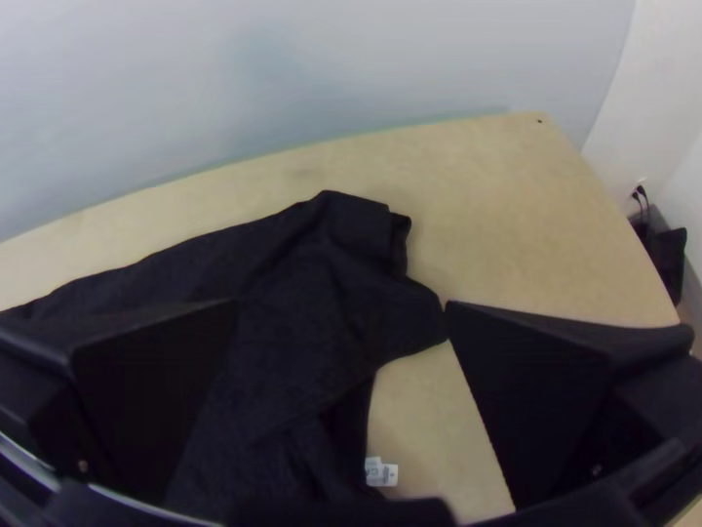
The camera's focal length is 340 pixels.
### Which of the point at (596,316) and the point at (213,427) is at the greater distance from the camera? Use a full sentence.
Of the two, the point at (596,316) and the point at (213,427), the farther is the point at (596,316).

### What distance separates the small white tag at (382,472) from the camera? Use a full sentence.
Seen from the camera, the small white tag at (382,472) lies at a depth of 0.189 metres.

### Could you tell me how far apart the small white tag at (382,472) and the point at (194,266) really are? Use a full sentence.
Taking depth into account, the small white tag at (382,472) and the point at (194,266) are 0.206 metres apart.

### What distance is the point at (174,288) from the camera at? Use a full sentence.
The camera sees the point at (174,288) at a depth of 0.245 metres.

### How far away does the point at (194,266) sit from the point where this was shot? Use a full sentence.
From the lens, the point at (194,266) is about 0.247 metres away.

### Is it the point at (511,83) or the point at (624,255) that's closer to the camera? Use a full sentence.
Looking at the point at (511,83) and the point at (624,255), what sits nearer the lens is the point at (624,255).

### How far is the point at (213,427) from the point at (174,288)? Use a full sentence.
The distance of the point at (213,427) from the point at (174,288) is about 0.116 metres.

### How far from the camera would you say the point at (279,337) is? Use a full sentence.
The camera depth at the point at (279,337) is 0.218 metres.

